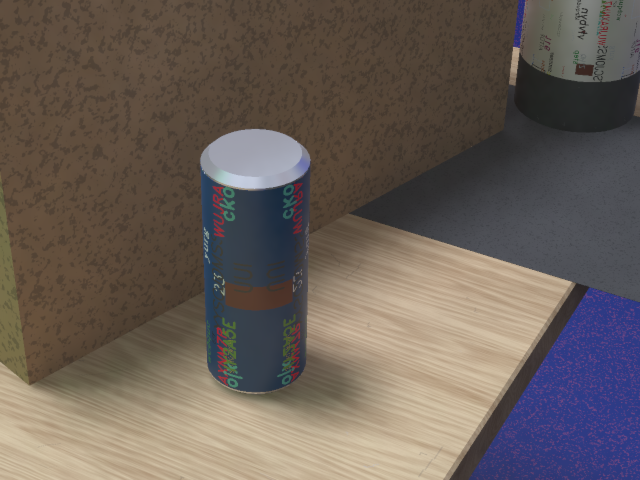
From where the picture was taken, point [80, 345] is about 698 mm away.
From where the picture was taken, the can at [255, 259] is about 627 mm away.
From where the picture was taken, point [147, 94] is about 655 mm away.
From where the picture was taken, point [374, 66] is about 781 mm away.
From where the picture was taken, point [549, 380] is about 1638 mm away.
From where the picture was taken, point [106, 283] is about 692 mm away.
